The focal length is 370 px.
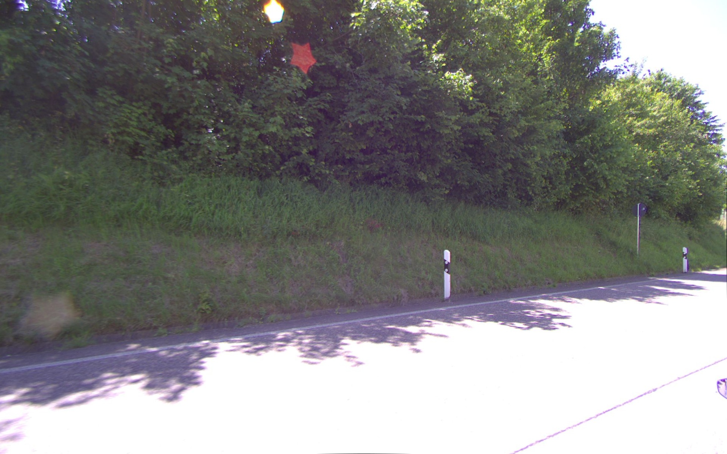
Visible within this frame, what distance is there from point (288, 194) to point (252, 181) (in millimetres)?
883

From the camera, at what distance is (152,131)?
8418mm

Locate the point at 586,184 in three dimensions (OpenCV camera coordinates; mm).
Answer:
(9891, -1967, 16722)

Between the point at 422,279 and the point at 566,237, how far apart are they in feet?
29.8

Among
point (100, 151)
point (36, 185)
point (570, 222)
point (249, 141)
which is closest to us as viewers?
point (36, 185)

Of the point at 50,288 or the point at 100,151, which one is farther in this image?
the point at 100,151

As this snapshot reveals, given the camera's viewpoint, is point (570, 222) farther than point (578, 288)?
Yes

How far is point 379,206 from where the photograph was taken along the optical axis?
408 inches

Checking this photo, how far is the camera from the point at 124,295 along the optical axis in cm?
561

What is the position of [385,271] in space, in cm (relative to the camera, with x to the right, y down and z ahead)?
(44, 92, 862)

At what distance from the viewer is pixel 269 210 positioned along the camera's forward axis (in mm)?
8387

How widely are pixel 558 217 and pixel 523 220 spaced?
8.63ft

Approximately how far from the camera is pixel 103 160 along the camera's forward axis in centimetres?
762

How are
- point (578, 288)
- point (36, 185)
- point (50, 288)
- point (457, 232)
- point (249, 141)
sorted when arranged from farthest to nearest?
point (457, 232) > point (578, 288) > point (249, 141) > point (36, 185) > point (50, 288)

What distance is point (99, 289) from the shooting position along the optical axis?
5.49 meters

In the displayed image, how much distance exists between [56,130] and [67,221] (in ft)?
8.50

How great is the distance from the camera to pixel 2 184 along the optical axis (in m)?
6.01

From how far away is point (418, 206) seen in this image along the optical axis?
1142 centimetres

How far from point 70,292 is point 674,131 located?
107 feet

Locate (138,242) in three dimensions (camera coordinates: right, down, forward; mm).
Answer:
(-3897, 211, 6386)

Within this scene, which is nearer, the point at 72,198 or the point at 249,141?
the point at 72,198

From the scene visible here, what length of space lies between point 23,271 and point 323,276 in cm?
460

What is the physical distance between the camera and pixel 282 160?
954 centimetres
